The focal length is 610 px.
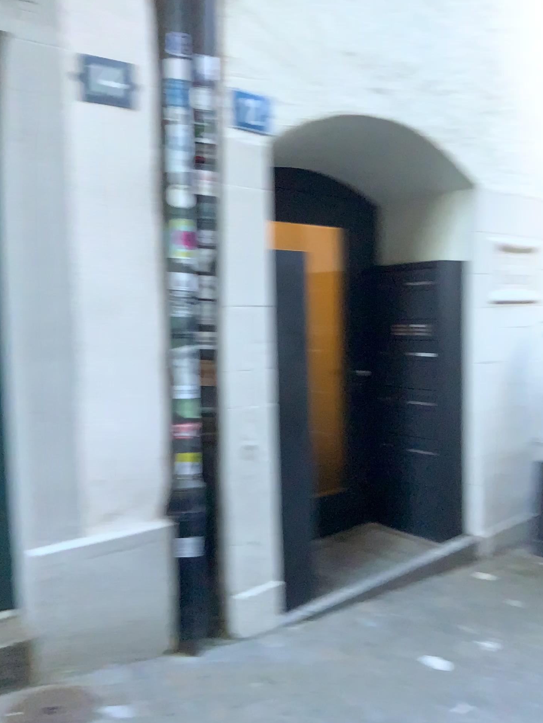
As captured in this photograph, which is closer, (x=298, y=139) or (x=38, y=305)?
(x=38, y=305)

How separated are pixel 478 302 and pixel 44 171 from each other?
8.52 feet

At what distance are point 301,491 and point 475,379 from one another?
147cm

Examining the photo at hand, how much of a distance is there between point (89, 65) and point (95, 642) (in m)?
2.09

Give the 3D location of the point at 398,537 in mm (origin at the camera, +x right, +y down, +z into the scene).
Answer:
(795, 1098, 3824)

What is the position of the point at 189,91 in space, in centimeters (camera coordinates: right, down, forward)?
(-33, -111, 248)

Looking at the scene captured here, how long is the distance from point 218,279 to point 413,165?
163cm

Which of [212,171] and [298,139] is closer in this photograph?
[212,171]

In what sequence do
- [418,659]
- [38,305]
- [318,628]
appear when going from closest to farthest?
1. [38,305]
2. [418,659]
3. [318,628]

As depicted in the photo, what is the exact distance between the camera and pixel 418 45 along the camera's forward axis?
3.02 m

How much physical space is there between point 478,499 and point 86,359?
2652mm

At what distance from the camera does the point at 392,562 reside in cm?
343

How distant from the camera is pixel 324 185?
358 cm

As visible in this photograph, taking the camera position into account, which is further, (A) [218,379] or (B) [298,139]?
(B) [298,139]

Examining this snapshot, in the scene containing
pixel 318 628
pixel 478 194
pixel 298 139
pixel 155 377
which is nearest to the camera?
pixel 155 377

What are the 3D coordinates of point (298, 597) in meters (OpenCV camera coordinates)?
(0.13, 1.11, 2.87)

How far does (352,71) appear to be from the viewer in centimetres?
284

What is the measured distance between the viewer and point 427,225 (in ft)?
12.6

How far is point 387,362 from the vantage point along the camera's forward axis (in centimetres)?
370

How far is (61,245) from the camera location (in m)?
2.17

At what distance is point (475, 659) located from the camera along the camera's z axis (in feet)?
8.43

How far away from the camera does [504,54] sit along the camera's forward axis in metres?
3.50

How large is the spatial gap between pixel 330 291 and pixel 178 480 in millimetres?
1170
